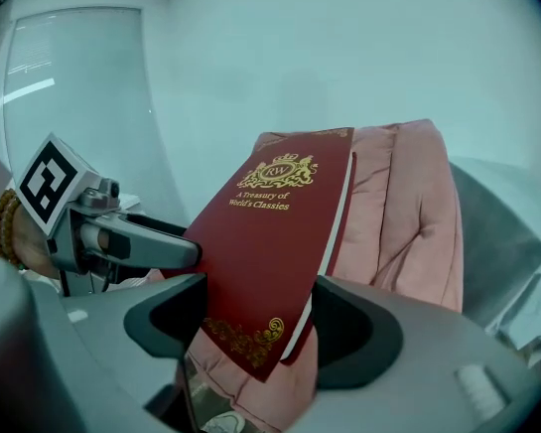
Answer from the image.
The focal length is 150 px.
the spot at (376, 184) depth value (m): 0.398
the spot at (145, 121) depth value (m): 0.824
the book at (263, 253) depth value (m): 0.098
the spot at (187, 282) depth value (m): 0.068
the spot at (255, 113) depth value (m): 0.748
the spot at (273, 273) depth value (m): 0.087
